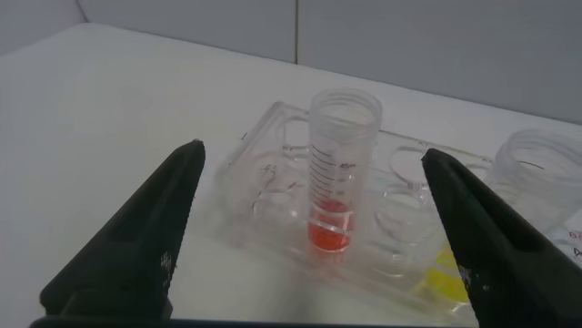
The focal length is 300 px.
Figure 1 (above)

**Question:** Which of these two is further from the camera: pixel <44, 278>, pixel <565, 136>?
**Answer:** pixel <565, 136>

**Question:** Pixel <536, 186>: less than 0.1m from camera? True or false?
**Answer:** false

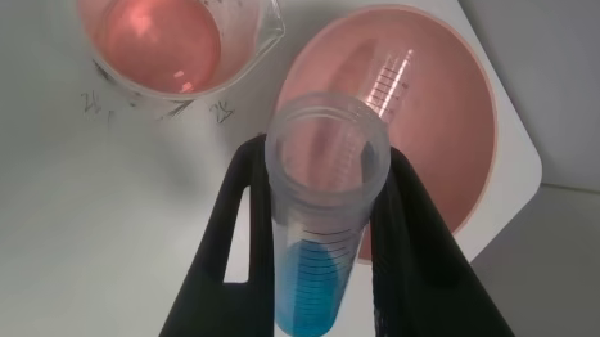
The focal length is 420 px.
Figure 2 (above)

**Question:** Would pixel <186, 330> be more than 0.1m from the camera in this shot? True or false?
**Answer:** false

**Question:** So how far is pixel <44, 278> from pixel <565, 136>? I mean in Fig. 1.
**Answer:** 0.456m

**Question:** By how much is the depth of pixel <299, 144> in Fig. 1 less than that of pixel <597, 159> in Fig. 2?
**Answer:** 0.068m

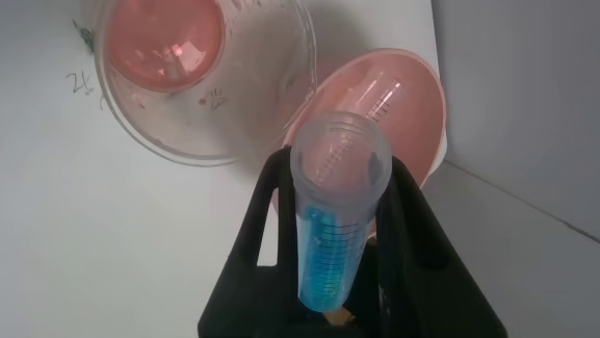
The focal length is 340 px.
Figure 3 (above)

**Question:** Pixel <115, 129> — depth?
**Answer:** 0.209m

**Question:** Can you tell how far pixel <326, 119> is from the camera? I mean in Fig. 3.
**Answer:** 0.117m

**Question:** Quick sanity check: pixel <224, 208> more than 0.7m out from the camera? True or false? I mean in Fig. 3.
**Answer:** false

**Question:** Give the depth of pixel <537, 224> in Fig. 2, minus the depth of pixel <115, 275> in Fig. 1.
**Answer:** 0.358m

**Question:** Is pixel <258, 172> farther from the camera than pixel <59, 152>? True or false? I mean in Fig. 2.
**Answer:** false

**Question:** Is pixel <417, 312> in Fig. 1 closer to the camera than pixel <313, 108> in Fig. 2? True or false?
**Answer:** false

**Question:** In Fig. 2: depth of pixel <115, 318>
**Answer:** 0.263m

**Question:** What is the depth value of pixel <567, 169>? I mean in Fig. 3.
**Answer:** 0.293m

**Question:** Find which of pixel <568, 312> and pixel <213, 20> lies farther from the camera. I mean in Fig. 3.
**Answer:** pixel <568, 312>

